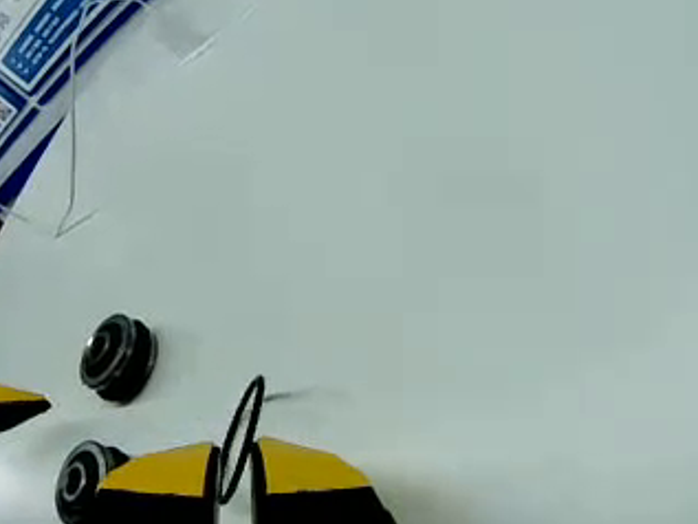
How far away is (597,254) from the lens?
120mm

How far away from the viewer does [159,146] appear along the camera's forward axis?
36.7 centimetres

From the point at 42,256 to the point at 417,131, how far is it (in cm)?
41.2

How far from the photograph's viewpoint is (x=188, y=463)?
0.296ft

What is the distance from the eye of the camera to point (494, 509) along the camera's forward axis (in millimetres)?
100

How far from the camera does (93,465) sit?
156 mm

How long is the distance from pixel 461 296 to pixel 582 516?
75mm

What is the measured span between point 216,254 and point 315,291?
7.5cm

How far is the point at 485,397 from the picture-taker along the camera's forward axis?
0.118 meters

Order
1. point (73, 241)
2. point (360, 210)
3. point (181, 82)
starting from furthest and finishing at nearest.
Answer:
point (181, 82) → point (73, 241) → point (360, 210)

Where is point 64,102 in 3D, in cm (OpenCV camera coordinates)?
(-166.3, -95.8, 229.4)

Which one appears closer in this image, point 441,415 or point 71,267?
point 441,415

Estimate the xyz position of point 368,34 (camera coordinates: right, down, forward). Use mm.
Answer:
(18, -137, 262)

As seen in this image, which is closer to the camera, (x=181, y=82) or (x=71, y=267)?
(x=71, y=267)

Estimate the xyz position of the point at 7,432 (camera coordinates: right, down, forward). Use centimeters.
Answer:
(-23.3, 13.1, 25.3)

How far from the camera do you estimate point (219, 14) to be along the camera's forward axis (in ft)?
1.707

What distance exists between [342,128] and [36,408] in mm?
211

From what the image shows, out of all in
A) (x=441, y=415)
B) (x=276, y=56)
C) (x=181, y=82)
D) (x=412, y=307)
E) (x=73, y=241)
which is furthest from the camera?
(x=181, y=82)

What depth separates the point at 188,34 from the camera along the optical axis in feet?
1.482

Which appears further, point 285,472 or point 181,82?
point 181,82

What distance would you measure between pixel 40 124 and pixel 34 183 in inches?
90.92

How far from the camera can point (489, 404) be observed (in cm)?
11.7

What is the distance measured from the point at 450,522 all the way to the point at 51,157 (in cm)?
84.6
